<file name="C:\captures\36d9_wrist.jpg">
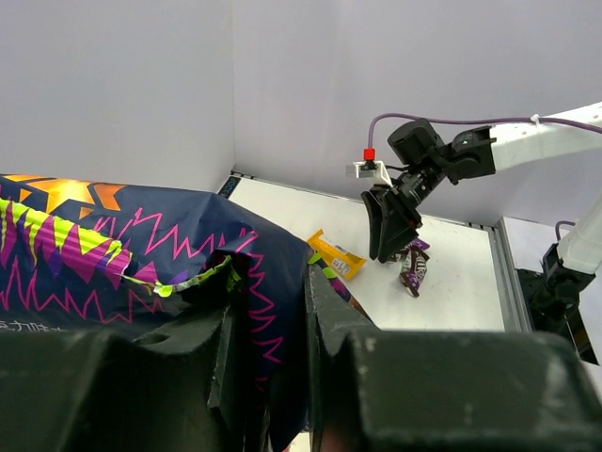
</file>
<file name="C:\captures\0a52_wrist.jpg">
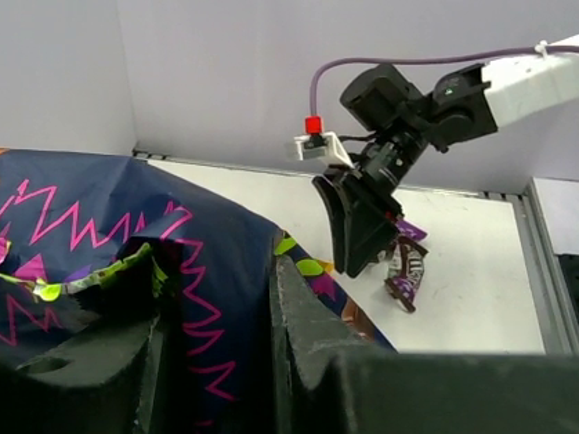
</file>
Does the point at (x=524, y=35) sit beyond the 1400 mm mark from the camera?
no
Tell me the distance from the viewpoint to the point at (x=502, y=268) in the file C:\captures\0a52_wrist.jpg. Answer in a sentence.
The camera is separated from the point at (x=502, y=268) in the file C:\captures\0a52_wrist.jpg by 853 mm.
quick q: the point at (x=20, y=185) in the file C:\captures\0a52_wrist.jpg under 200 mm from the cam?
yes
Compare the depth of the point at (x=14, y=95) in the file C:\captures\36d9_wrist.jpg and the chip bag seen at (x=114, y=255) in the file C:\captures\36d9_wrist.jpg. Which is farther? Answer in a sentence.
Between the point at (x=14, y=95) in the file C:\captures\36d9_wrist.jpg and the chip bag seen at (x=114, y=255) in the file C:\captures\36d9_wrist.jpg, the object deeper in the scene is the point at (x=14, y=95) in the file C:\captures\36d9_wrist.jpg.
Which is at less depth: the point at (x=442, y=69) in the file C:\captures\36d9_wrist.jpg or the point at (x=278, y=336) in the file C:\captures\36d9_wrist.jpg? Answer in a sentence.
Between the point at (x=442, y=69) in the file C:\captures\36d9_wrist.jpg and the point at (x=278, y=336) in the file C:\captures\36d9_wrist.jpg, the one closer to the camera is the point at (x=278, y=336) in the file C:\captures\36d9_wrist.jpg.
